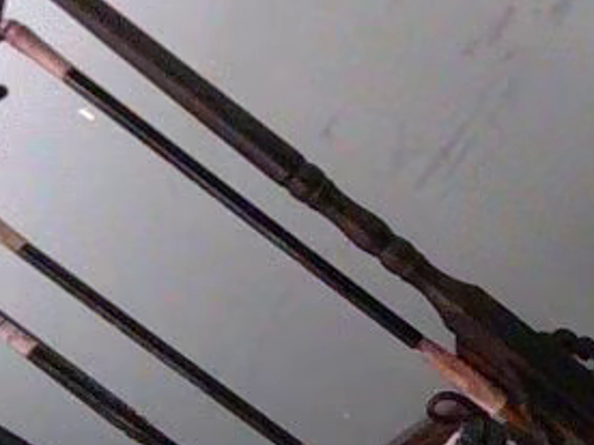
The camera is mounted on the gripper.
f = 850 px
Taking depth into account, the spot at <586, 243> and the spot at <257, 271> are 26.1 centimetres apart.
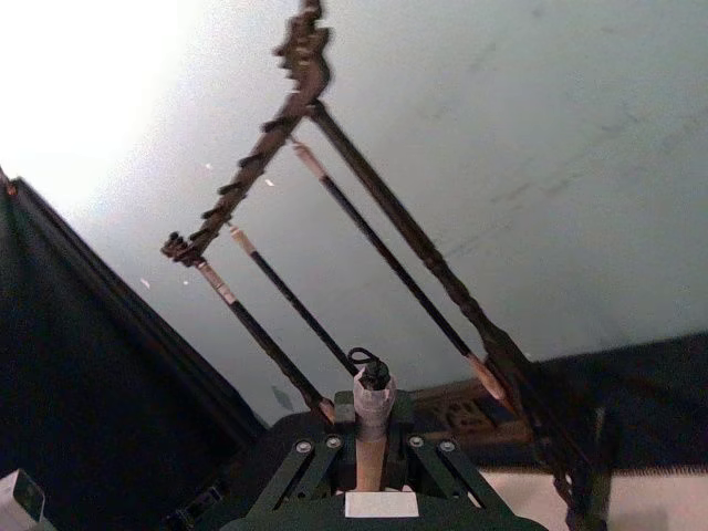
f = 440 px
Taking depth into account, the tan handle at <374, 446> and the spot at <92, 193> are 96.1 centimetres apart.
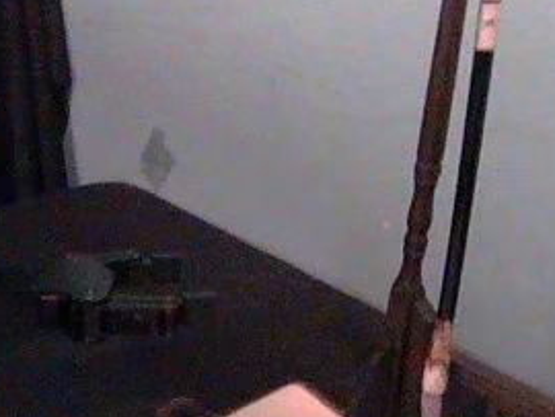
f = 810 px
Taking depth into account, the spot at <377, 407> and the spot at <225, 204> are 41.1 centimetres apart.
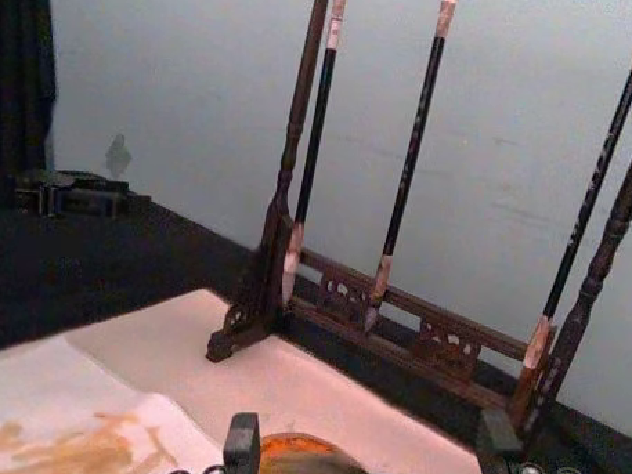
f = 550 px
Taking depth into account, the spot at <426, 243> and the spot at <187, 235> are 33.9 centimetres apart.
